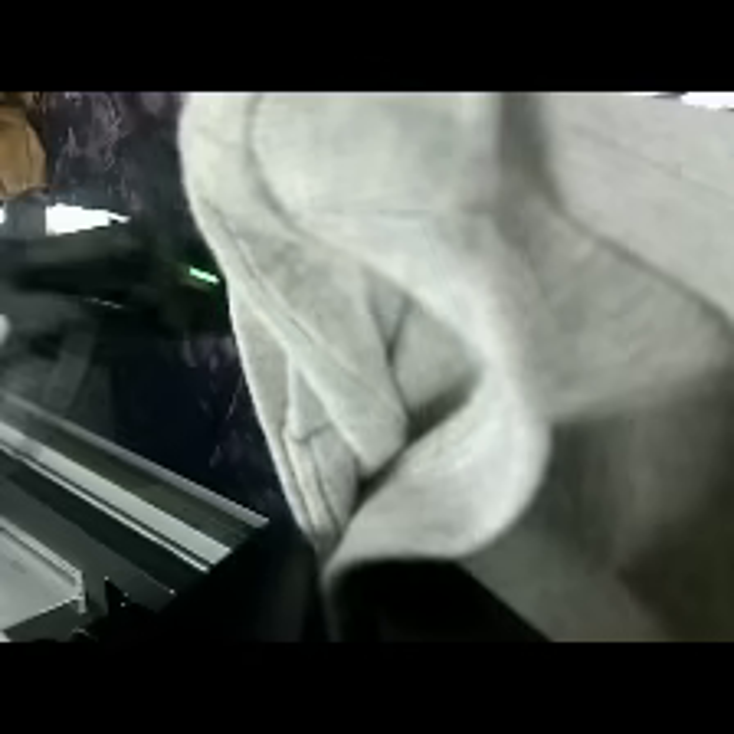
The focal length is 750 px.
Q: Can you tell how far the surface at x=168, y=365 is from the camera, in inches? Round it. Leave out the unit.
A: 26
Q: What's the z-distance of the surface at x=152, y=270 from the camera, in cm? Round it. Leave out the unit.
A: 65
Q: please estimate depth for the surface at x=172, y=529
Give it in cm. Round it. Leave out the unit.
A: 71
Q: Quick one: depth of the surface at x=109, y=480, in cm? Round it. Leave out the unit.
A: 78
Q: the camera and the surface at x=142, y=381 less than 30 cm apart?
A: no
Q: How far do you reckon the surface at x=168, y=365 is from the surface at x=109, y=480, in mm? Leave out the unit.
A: 184
